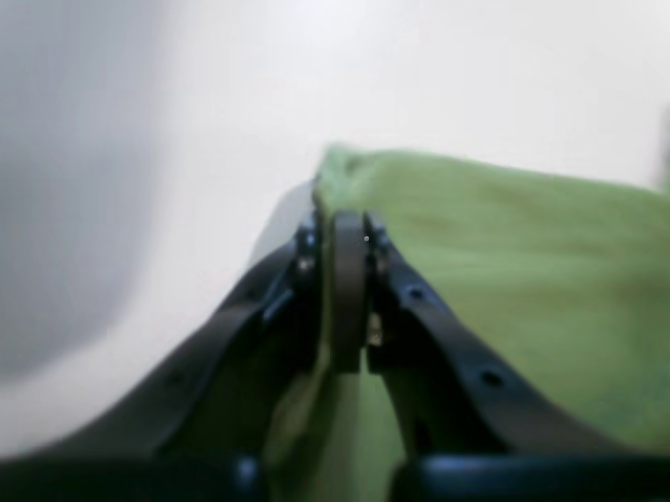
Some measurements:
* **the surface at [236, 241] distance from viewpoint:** 16 centimeters
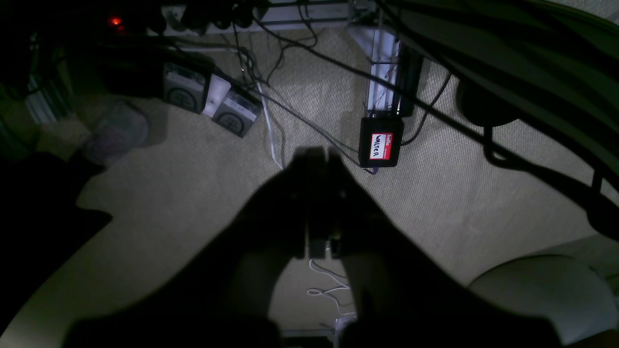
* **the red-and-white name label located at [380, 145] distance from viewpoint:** 64 centimeters
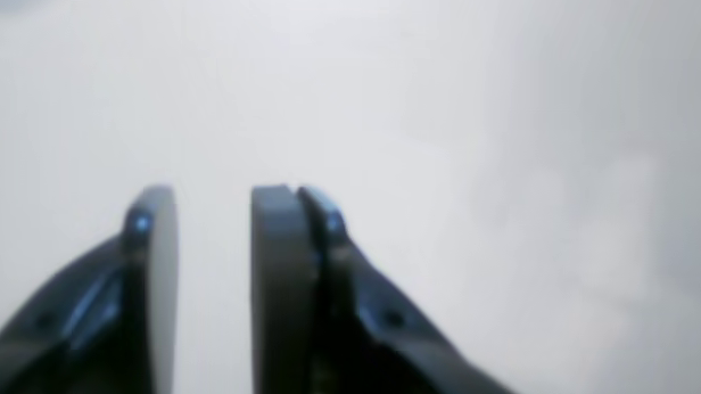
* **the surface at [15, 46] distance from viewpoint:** 28 centimeters
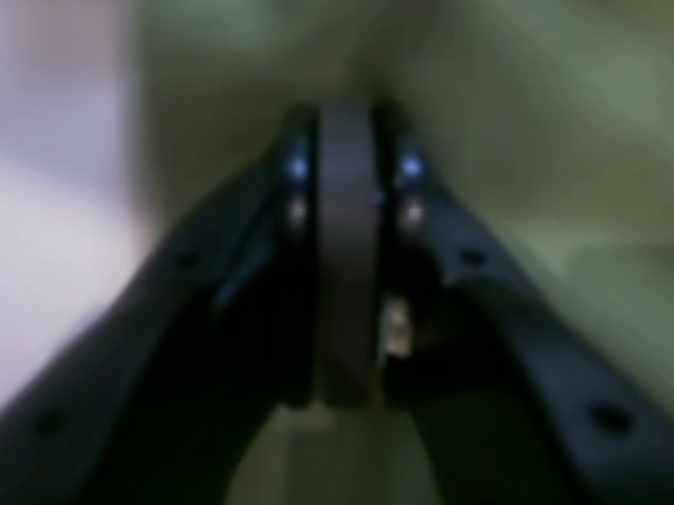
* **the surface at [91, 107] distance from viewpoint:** 13 centimeters
